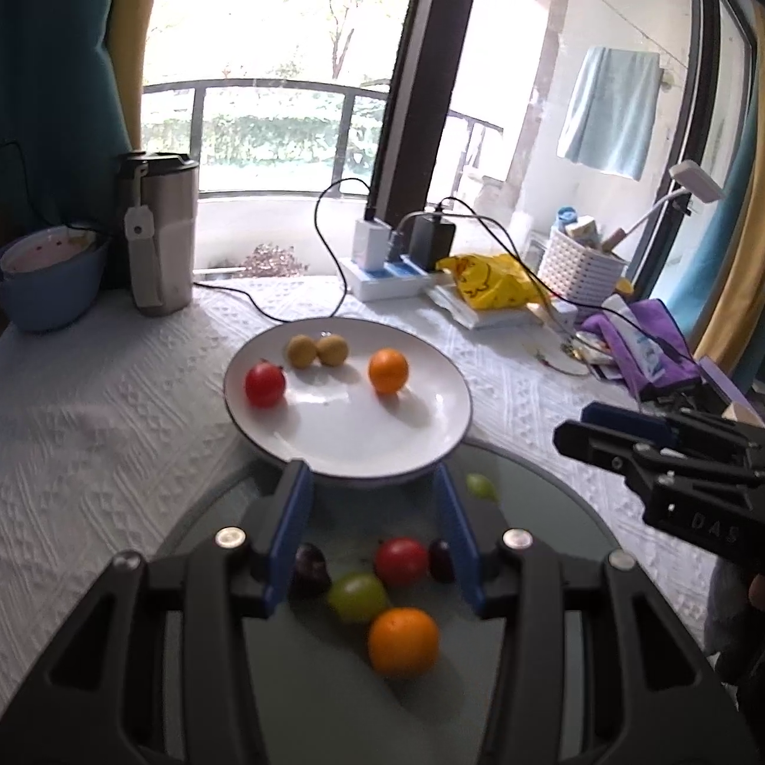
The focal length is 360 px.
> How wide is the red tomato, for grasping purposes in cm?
3.0 cm or so.
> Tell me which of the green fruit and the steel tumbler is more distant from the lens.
The steel tumbler, by depth.
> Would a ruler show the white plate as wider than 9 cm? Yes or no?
Yes.
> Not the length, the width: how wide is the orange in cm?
The orange: about 3.2 cm.
